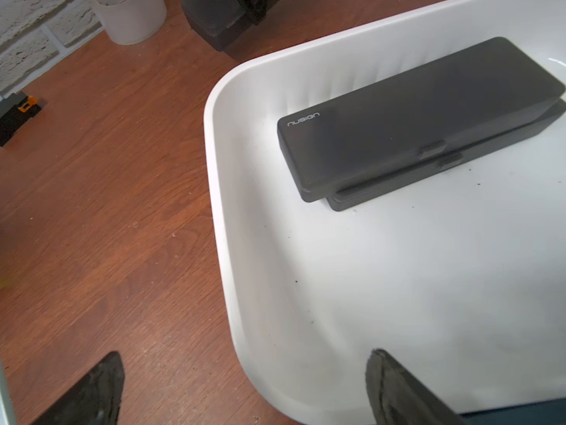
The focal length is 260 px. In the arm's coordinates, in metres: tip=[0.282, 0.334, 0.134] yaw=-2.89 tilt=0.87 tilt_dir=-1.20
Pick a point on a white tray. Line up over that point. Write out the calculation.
White tray: at (250, 272)
Going straight down, the gripper lands at: (263, 356)
Offset right in the image ≈ -0.009 m
Offset up in the image ≈ 0.049 m
Image right, in the arm's axes = (cos(yaw), sin(yaw)) = (cos(-2.89), sin(-2.89)) = (-0.969, -0.249)
Image up, in the arm's axes = (-sin(yaw), cos(yaw)) = (0.249, -0.969)
Move = offset right · image right + offset up · image up = -0.009 · (-0.969, -0.249) + 0.049 · (0.249, -0.969) = (0.021, -0.045) m
Goal = tip + move = (0.282, 0.334) + (0.021, -0.045) = (0.303, 0.289) m
Distance to move = √(0.021² + (-0.045)²) = 0.050 m
Lined up before moving (within 0.02 m)? 0.050 ≥ 0.02, so no
